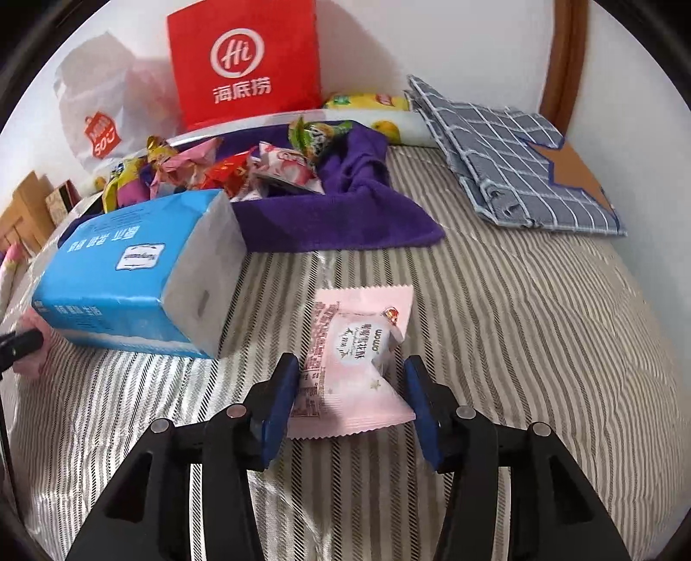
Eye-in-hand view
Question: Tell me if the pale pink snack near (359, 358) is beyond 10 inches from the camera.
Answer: Nope.

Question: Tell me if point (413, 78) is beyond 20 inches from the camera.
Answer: Nope.

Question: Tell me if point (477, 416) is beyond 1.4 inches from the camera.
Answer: Yep.

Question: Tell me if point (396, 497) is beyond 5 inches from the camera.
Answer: Nope.

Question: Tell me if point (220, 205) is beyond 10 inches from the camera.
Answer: Nope.

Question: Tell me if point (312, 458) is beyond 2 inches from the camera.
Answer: Yep.

